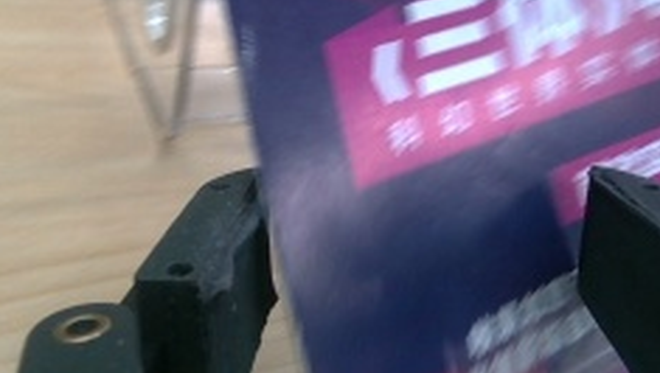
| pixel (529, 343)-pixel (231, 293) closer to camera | pixel (231, 293) |
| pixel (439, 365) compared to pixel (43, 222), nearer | pixel (439, 365) |
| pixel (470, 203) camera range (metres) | 0.12 |
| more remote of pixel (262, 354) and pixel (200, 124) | pixel (200, 124) |
